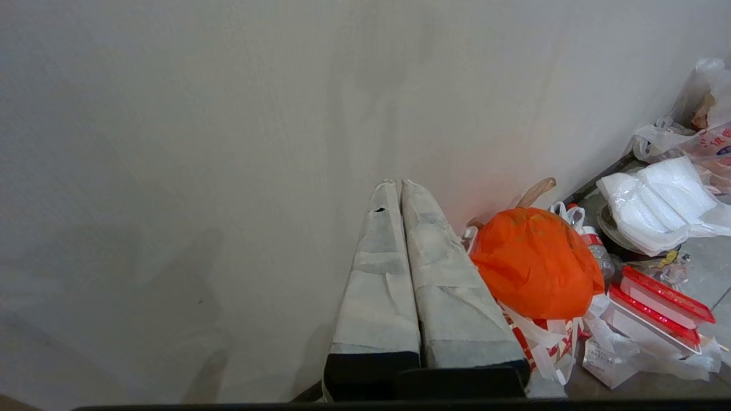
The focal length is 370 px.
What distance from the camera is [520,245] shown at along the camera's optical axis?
1.878 feet

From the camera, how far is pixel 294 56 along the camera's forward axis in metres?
0.287

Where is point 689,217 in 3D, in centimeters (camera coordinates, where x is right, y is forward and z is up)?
(71.6, 81.7, -1.1)

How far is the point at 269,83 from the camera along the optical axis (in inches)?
11.35

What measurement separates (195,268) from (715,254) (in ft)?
3.778

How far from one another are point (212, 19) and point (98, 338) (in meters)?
0.296

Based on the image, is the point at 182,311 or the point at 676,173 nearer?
the point at 182,311

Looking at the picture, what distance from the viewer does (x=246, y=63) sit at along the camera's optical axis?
26.8cm

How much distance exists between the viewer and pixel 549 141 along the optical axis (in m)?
0.683

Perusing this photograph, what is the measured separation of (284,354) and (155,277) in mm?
283

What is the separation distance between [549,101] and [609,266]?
465mm

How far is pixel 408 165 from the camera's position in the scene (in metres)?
0.462

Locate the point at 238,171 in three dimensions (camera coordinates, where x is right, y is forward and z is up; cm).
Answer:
(-10.9, 32.0, 3.5)

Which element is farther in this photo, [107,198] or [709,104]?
[709,104]

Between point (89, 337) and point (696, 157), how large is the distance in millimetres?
1362

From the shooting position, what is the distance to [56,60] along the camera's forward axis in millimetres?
206

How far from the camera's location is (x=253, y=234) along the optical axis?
374 millimetres

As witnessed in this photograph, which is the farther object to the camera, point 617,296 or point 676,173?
point 676,173

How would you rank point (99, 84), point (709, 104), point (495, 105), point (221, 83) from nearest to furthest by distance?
point (99, 84)
point (221, 83)
point (495, 105)
point (709, 104)

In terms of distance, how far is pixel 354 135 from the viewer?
377mm

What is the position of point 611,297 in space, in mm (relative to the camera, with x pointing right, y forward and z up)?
(511, 767, -178)

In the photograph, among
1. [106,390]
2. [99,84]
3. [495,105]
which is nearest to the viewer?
[99,84]

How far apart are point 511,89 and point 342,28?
0.295 m
